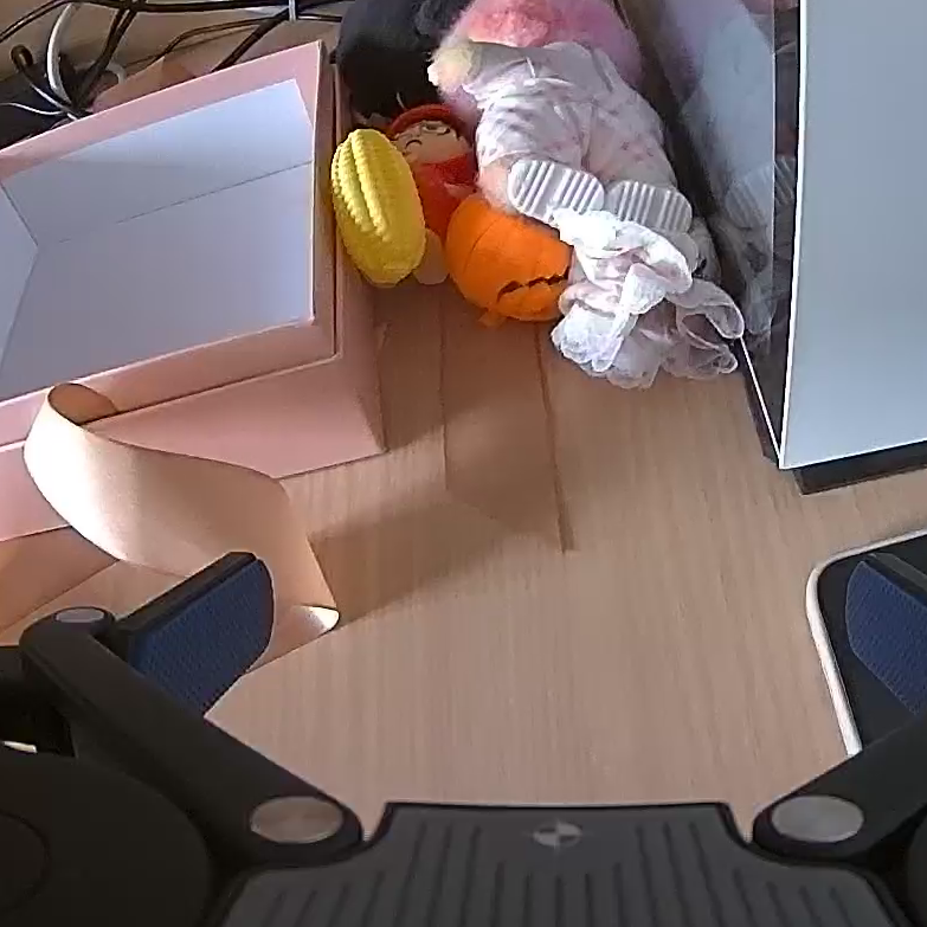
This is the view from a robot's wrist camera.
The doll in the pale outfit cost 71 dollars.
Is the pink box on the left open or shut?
The pink box is open.
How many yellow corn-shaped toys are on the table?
One
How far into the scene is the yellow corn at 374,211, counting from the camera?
28.7 cm
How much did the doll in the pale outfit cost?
The doll cost 71 dollars.
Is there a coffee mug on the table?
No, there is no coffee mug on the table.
